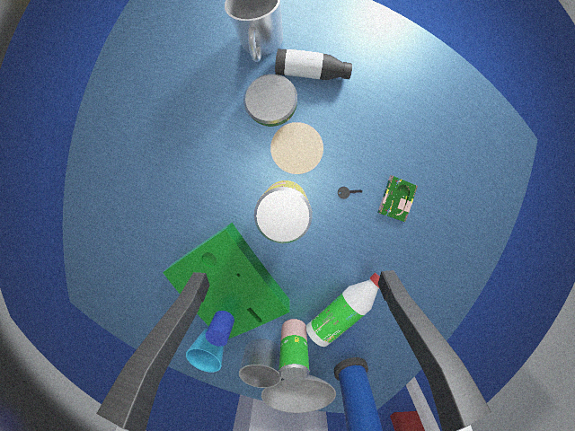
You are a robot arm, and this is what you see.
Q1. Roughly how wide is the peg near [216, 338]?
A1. 4.1 cm

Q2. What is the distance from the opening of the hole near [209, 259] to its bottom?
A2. 0.5 cm

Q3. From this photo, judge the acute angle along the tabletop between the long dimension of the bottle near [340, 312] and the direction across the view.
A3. 50 deg

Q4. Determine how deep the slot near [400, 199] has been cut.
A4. 0.5 cm

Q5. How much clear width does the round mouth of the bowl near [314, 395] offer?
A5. 18.6 cm

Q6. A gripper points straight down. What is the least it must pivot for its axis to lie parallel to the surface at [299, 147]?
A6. 90 deg

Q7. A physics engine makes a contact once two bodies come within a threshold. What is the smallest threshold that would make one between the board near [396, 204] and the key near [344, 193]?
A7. 4.1 cm

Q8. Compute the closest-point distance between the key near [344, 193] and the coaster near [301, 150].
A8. 5.5 cm

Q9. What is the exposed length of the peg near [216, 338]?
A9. 5.9 cm

